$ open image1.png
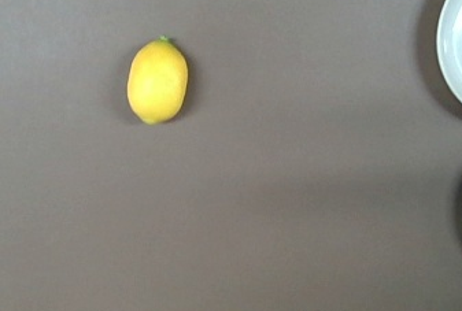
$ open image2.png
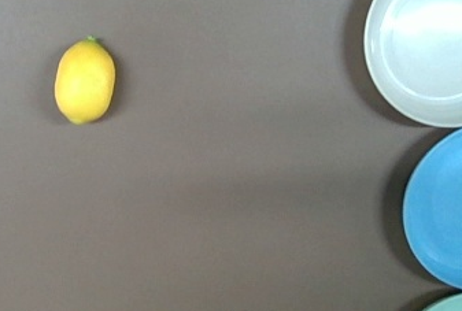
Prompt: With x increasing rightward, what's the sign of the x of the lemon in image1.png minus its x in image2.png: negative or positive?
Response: positive

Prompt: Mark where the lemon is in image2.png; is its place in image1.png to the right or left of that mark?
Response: right

